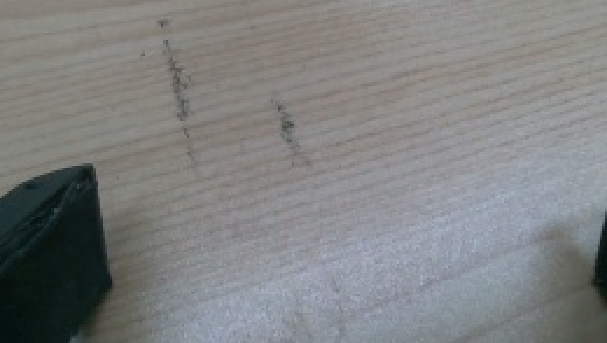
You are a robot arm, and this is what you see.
[request] Tell me the distance from the viewpoint to pixel (250, 232).
Options: 101 mm | 179 mm
[reply] 101 mm
[request] How far away does pixel (561, 332) sit from the point where this was shot?
Options: 59 mm | 93 mm
[reply] 93 mm
[request] How far from pixel (402, 264) is pixel (239, 164)?
Options: 39 mm | 11 mm | 20 mm | 6 mm
[reply] 39 mm
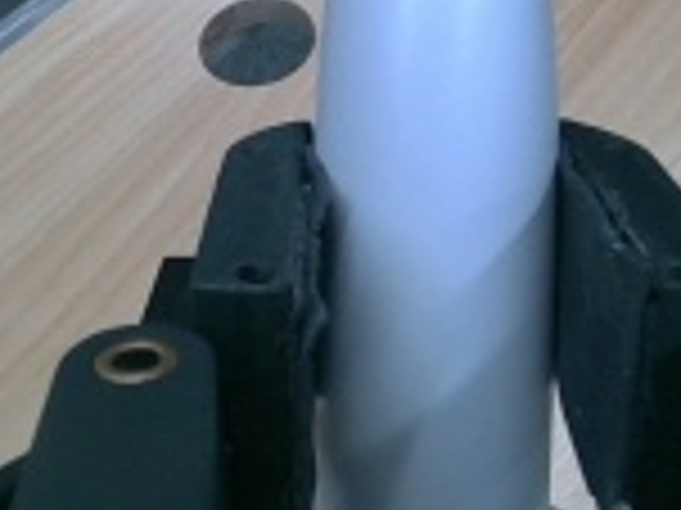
[request] Tell me the distance from the viewpoint to pixel (142, 29).
Options: 664 mm | 1068 mm | 413 mm
[reply] 413 mm
[request] How far away does pixel (2, 232) sit from the point where this was shot?
Options: 897 mm | 576 mm | 370 mm
[reply] 370 mm
[request] How far from pixel (272, 345) is pixel (115, 435)?
Options: 15 mm | 69 mm | 33 mm
[reply] 15 mm
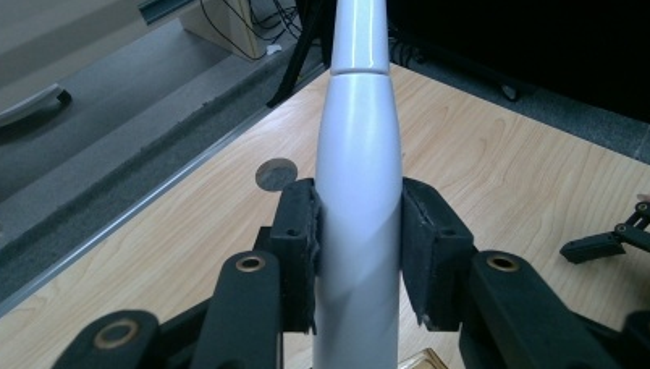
[request] Tell me the distance from the viewpoint to pixel (46, 144).
Options: 1348 mm | 2965 mm
[reply] 1348 mm
[request] How far away does pixel (181, 245) sit from the point where this was shot?
Options: 182 mm | 358 mm
[reply] 358 mm
[request] How far from pixel (367, 50) is pixel (644, 196)?
Options: 587 mm | 2113 mm | 309 mm | 1113 mm
[reply] 309 mm
